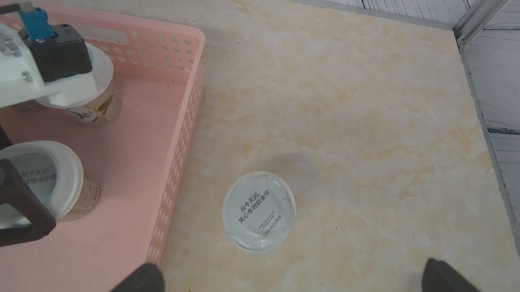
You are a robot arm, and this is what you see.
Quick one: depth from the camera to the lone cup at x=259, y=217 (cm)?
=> 25.8 cm
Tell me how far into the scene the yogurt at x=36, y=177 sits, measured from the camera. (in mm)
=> 221 mm
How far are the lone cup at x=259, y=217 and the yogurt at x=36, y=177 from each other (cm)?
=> 18.6 cm
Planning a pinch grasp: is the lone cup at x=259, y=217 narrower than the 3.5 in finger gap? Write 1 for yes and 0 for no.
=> 1
